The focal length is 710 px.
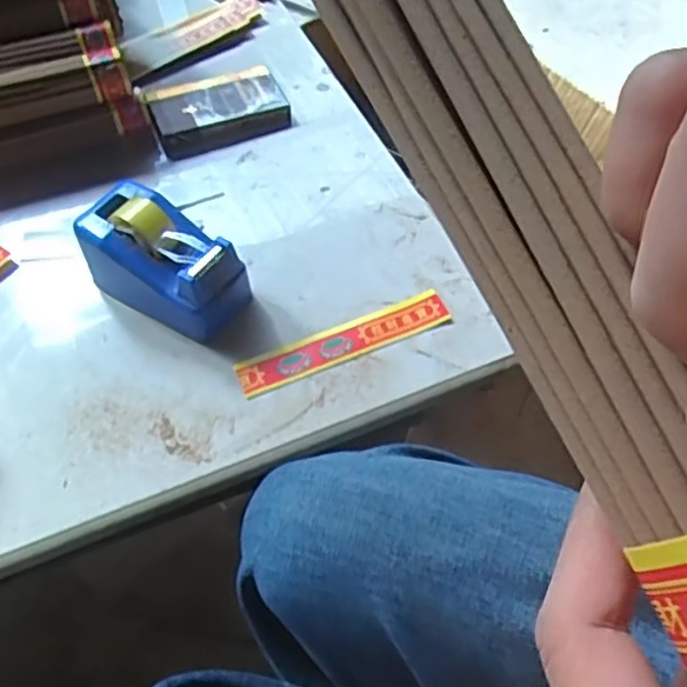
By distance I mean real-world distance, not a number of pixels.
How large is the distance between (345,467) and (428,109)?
260 mm

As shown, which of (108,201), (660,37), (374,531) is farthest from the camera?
(660,37)

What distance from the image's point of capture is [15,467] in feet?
1.27

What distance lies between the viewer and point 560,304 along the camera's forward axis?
12.7cm

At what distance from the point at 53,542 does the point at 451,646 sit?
20.7cm

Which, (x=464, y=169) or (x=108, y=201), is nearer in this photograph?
(x=464, y=169)

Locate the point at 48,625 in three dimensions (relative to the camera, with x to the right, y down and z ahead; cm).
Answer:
(-30.6, 29.3, 73.3)

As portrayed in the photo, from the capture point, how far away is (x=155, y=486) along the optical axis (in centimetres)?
37.9

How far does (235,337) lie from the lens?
1.523 ft

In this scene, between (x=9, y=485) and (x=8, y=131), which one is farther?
(x=8, y=131)

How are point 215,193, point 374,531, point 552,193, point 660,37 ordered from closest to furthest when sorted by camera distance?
point 552,193 < point 374,531 < point 215,193 < point 660,37

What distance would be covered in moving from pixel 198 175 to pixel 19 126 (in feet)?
0.43

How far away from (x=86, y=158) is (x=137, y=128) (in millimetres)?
43

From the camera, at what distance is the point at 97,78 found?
1.630 ft

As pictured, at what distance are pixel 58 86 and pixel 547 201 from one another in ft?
1.51

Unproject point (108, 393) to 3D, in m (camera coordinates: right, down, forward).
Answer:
(-0.137, 0.029, 0.412)

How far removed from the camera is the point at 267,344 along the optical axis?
46.2 centimetres

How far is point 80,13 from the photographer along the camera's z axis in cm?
51.5

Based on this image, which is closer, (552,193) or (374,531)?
(552,193)

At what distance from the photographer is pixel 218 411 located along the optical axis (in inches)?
15.96

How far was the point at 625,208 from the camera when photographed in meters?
0.12

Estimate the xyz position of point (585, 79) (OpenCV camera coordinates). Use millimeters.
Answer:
(496, -542, 1448)

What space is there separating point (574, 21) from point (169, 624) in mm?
1298
